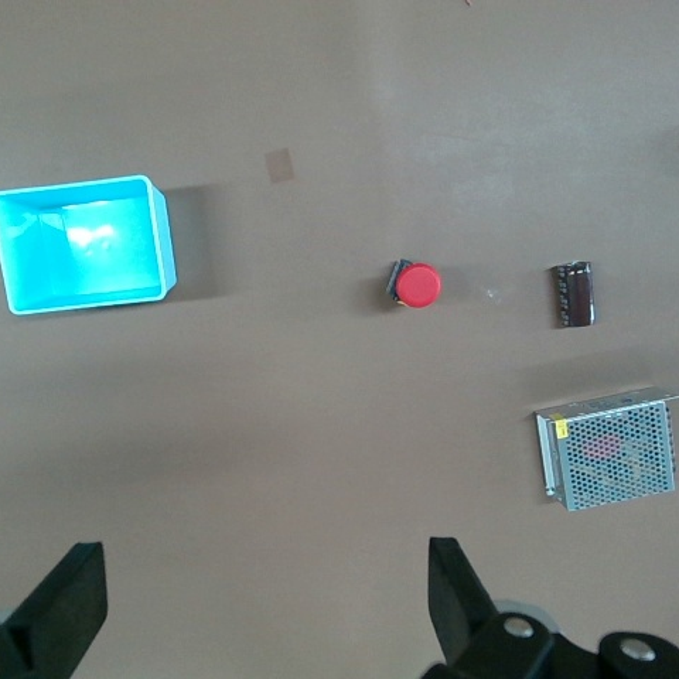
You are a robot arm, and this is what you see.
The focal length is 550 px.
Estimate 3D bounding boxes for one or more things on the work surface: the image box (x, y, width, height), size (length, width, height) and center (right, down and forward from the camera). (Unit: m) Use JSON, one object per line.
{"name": "black capacitor", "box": [550, 262, 46, 65], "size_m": [0.060, 0.032, 0.022], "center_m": [0.231, -0.046, 0.558]}
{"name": "metal power supply", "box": [535, 388, 144, 123], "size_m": [0.128, 0.110, 0.033], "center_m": [0.275, 0.113, 0.580]}

